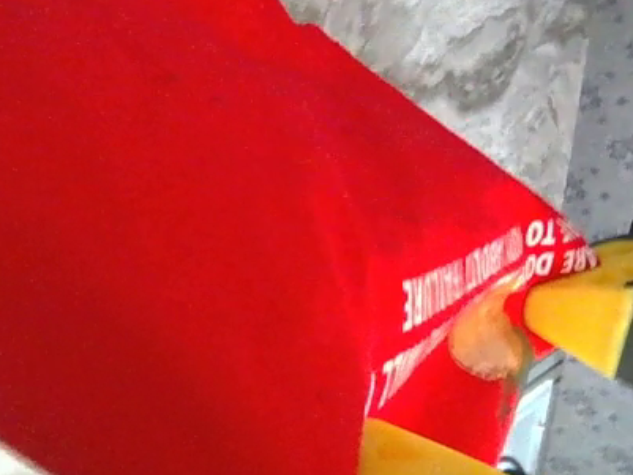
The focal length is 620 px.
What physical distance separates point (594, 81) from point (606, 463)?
495 millimetres

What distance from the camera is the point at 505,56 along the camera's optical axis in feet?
1.80

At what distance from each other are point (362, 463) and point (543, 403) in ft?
2.78

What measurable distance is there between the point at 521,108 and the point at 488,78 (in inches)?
2.77

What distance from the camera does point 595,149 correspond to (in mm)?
726

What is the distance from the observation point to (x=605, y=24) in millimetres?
670

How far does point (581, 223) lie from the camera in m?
0.76

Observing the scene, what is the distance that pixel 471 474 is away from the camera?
73mm

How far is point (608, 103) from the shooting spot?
704 millimetres

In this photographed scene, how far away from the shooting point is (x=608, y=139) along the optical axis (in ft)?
2.34

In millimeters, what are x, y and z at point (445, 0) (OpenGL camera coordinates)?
(100, 183, -473)

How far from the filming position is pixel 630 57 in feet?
2.22

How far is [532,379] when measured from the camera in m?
0.79

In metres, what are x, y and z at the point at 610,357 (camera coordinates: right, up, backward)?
(0.106, -0.043, -0.222)

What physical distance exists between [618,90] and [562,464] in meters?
0.51

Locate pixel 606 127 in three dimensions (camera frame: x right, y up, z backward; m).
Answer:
(0.337, 0.128, -0.711)

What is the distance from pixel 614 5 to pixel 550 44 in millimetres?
141
